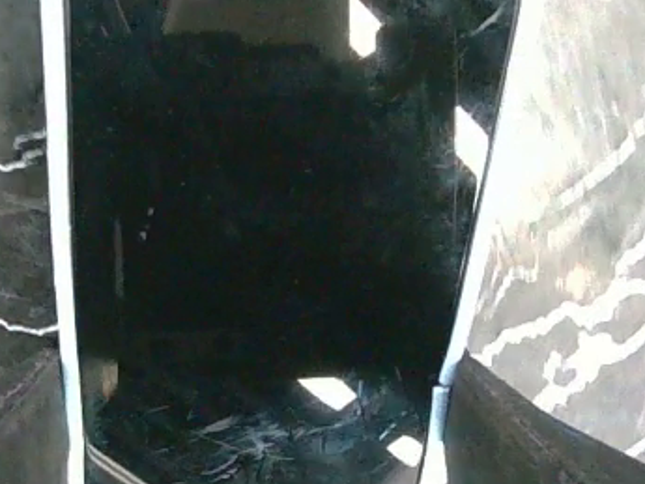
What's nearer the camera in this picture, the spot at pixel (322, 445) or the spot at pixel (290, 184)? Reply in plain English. Closer: the spot at pixel (290, 184)
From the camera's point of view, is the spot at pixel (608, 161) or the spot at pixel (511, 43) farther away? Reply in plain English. The spot at pixel (608, 161) lies farther out.
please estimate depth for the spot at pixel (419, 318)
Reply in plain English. 5.3 inches from the camera.
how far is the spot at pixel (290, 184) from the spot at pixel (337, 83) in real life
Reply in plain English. Straight line: 0.7 inches.
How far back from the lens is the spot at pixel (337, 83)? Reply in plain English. That's 4.6 inches.
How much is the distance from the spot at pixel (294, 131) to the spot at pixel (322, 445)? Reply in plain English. Straight line: 2.4 inches.
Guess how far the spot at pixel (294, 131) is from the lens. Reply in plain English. 4.6 inches, roughly.
